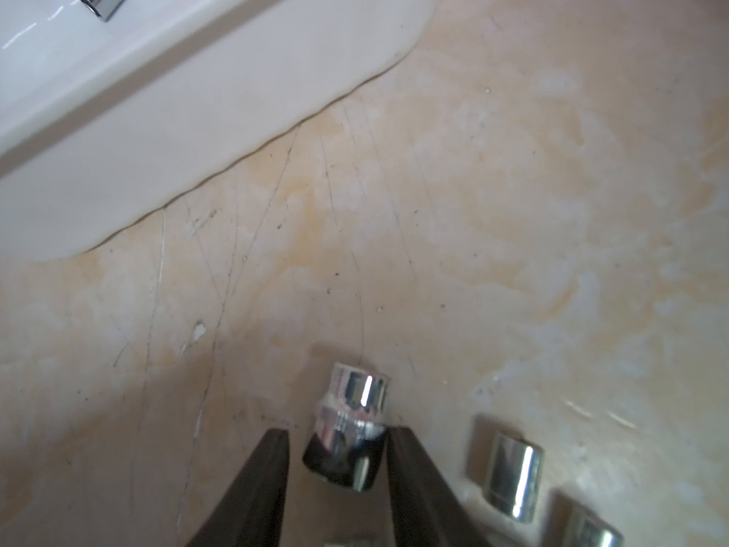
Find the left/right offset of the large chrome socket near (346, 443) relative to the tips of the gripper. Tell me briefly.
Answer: For the large chrome socket near (346, 443): 0.4 centimetres to the right.
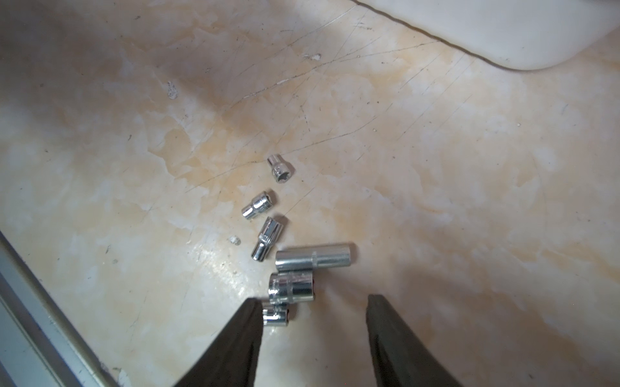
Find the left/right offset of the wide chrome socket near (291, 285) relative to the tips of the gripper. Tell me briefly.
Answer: For the wide chrome socket near (291, 285): 1.2 centimetres to the left.
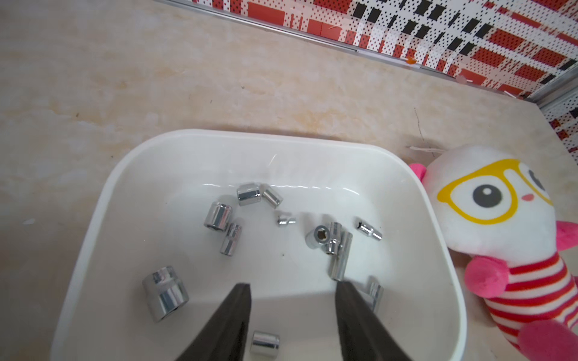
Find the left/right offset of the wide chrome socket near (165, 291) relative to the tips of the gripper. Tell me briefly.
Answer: For the wide chrome socket near (165, 291): 9.0 centimetres to the left.
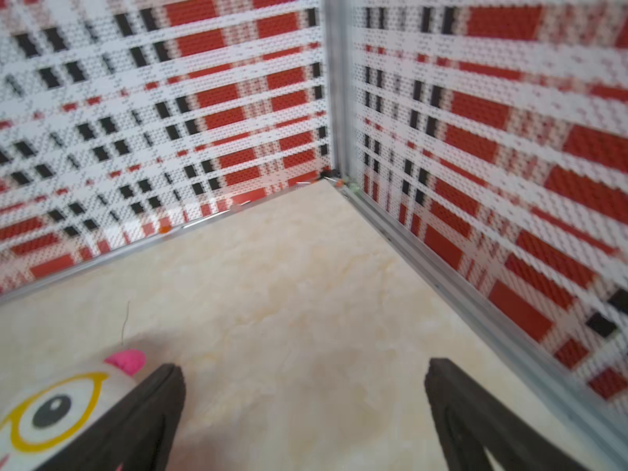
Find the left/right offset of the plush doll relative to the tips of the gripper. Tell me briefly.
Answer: For the plush doll: 18.0 centimetres to the left.
